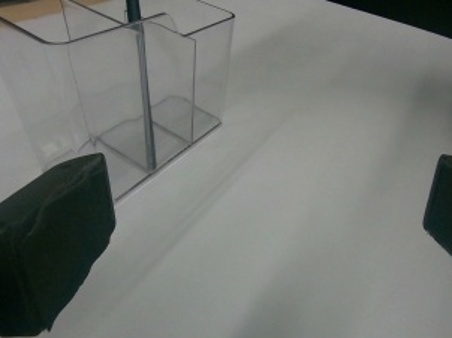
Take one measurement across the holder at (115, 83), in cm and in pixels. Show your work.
True size ≈ 13.4 cm
Opposite edges: (12, 99), (223, 99)
Size in the image = 223 - 12 = 211 px
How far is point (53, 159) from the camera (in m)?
0.185
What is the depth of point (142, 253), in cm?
17.8
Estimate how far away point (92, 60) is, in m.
0.138
